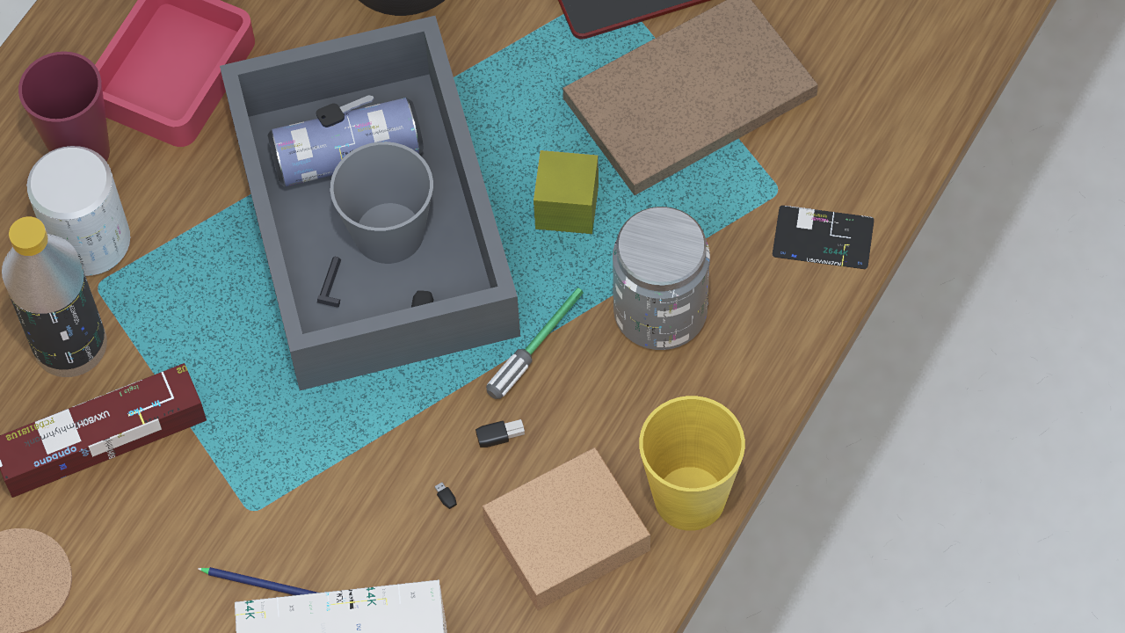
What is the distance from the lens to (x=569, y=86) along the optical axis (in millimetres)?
2620

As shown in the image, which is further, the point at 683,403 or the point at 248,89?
the point at 248,89

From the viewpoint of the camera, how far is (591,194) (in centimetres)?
252.9

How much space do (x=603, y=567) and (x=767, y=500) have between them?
2.724 feet

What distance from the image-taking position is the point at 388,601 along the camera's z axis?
7.567 ft

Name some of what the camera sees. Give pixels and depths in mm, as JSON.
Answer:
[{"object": "key", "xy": [337, 112], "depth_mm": 2569}, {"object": "cup", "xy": [66, 102], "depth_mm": 2595}]

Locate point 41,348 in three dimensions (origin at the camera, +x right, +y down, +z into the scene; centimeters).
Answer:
(-45.0, 2.8, 247.2)

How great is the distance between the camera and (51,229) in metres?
2.49

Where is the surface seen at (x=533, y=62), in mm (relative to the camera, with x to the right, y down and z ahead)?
(-27, -236, 2657)

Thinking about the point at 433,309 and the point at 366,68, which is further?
the point at 366,68

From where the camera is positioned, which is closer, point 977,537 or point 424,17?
point 424,17

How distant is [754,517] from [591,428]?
2.469ft

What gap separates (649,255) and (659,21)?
0.34 meters

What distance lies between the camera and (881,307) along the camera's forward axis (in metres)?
3.32

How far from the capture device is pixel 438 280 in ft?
8.36

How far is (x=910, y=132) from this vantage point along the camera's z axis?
261.2 cm

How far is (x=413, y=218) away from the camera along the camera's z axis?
2482 millimetres

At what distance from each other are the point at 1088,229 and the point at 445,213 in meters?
1.06
